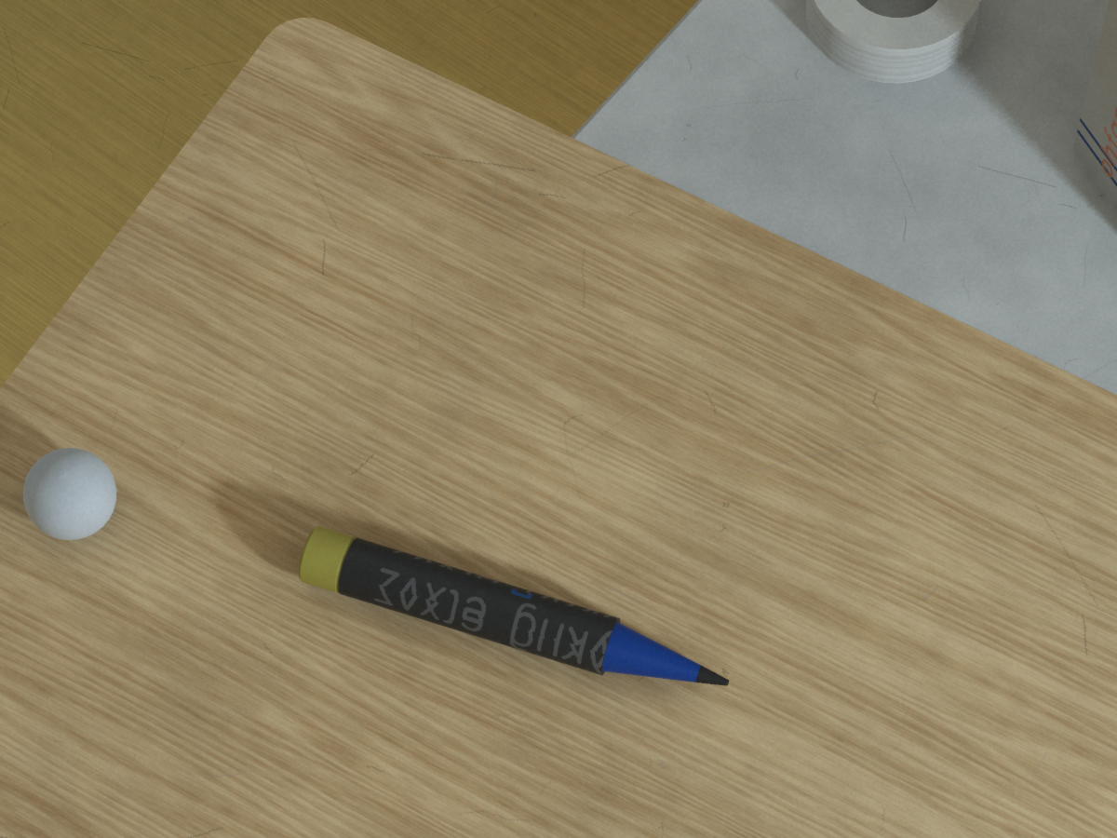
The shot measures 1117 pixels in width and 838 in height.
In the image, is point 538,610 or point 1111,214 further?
point 1111,214

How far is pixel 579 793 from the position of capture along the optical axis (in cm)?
86.8

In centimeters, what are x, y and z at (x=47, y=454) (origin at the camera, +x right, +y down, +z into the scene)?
(-15.3, 1.1, 89.8)

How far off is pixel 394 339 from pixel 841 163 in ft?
0.52

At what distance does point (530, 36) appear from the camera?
2072 mm

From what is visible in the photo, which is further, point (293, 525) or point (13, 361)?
point (13, 361)

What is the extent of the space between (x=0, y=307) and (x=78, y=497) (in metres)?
1.11

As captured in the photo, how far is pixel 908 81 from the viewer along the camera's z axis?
0.99 metres

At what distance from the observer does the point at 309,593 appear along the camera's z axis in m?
0.90

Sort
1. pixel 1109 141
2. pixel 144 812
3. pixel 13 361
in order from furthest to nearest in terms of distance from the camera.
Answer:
pixel 13 361, pixel 1109 141, pixel 144 812

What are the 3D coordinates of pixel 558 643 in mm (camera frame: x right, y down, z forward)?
(0, 66, 875)

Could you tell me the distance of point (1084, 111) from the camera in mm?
950

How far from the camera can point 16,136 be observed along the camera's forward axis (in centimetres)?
203.9

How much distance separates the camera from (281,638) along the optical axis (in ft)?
2.93

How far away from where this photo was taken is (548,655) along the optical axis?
0.88 meters

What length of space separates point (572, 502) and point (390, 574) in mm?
65
